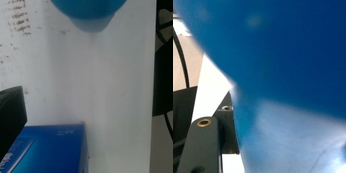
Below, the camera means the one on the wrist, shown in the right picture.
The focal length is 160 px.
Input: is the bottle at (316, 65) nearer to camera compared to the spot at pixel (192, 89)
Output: yes
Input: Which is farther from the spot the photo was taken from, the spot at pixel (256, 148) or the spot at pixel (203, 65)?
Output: the spot at pixel (203, 65)
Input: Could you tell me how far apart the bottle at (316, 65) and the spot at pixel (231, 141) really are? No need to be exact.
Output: about 61 mm
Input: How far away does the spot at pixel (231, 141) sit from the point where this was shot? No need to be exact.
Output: about 81 mm
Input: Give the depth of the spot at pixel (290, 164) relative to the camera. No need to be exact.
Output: about 71 mm
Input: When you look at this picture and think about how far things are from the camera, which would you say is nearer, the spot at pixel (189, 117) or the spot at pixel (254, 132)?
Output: the spot at pixel (254, 132)
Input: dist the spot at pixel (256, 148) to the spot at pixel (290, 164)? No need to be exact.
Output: about 17 mm
